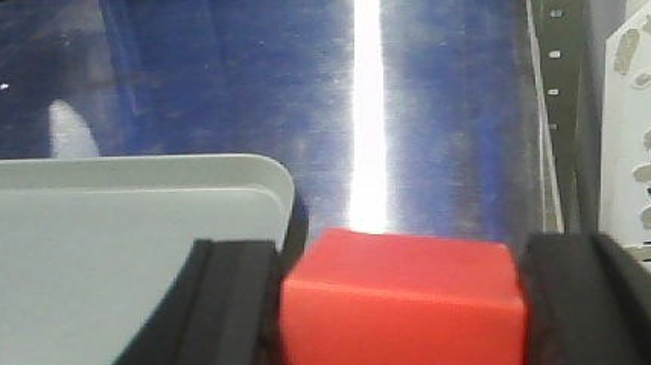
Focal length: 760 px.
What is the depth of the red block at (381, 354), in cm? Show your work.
True size: about 3.2 cm
Edge pixels: (282, 350), (520, 360)
Size in the image = sqrt((520 - 282)^2 + (360 - 350)^2) = 238 px
Depth = focal length * true size / size in the image = 760 * 3.2 / 238 = 10.2 cm
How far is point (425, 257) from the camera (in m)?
0.117
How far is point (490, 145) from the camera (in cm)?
40.3
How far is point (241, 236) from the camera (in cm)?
37.4
